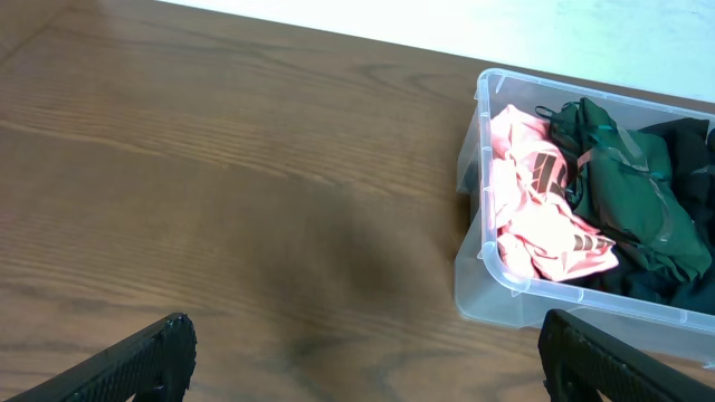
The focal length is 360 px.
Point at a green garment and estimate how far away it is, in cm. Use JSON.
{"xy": [623, 201], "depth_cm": 30.9}
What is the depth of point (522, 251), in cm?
33.0
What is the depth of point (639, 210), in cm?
30.7
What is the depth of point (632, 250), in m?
0.334
